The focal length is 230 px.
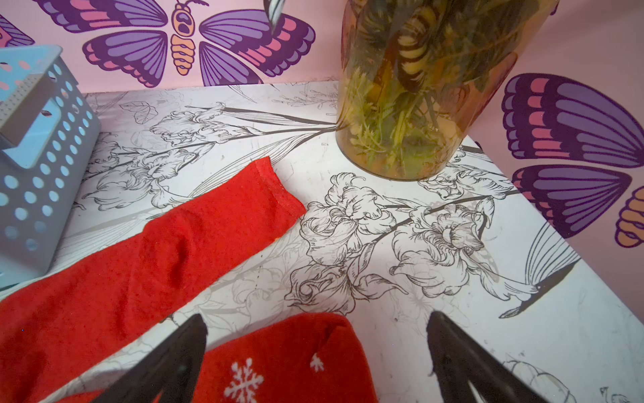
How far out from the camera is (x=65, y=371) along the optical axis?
0.450ft

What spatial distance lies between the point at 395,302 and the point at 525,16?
196 mm

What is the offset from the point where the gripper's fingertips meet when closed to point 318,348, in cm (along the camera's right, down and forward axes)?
(0.1, 3.9, 4.9)

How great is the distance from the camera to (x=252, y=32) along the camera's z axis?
35.1 centimetres

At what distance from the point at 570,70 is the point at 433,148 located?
0.154 metres

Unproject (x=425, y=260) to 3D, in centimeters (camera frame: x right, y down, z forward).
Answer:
(9.3, 5.0, 19.2)

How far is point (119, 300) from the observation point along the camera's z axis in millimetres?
157

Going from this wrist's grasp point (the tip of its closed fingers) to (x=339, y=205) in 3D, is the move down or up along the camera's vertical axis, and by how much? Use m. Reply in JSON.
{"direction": "up", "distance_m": 0.044}

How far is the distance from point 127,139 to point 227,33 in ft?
0.676

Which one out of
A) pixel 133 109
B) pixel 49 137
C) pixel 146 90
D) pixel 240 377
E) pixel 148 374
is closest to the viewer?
pixel 148 374

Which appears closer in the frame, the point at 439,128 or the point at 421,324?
the point at 421,324

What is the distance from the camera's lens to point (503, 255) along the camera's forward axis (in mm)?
198

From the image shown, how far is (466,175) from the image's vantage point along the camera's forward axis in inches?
10.11

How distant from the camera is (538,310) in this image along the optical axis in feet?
0.561

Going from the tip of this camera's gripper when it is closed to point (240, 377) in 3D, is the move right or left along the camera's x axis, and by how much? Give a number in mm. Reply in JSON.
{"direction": "left", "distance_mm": 46}

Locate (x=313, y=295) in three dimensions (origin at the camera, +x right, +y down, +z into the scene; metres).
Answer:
(-0.002, 0.069, 0.172)

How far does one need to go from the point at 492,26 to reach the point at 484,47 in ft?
0.041

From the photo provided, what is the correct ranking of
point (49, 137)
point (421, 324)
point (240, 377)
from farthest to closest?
point (49, 137) → point (421, 324) → point (240, 377)

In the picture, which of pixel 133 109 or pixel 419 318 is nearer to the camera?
pixel 419 318

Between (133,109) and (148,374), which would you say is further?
(133,109)

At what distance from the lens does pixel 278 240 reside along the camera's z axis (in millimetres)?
199

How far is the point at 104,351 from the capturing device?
5.68 inches

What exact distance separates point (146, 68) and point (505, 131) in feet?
1.735

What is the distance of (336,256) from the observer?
19.2 centimetres

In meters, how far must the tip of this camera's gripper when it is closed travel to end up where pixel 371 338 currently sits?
0.082

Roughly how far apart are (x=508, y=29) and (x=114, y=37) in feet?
1.534

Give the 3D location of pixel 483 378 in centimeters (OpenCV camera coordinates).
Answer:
(4.9, 4.9, 6.6)
